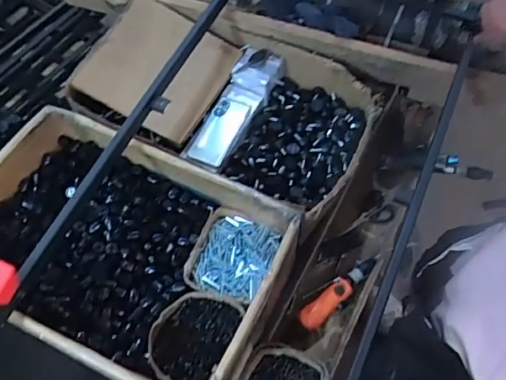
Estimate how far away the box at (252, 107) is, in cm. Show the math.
Edge pixels: (218, 98), (344, 173)
True size parallel to the image plane ≈ 28.6 cm
Apparent size = √((344 − 218)² + (173 − 98)²) = 147 px
Focal length ≈ 500 px
Depth = focal length × true size ÷ apparent size = 500 × 28.6 ÷ 147 = 97.3 cm
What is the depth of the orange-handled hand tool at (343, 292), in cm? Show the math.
Edge pixels: (304, 327), (378, 254)
True size parallel to the image plane ≈ 19.4 cm
Apparent size = √((378 − 304)² + (327 − 254)²) = 104 px
Depth = focal length × true size ÷ apparent size = 500 × 19.4 ÷ 104 = 93.3 cm
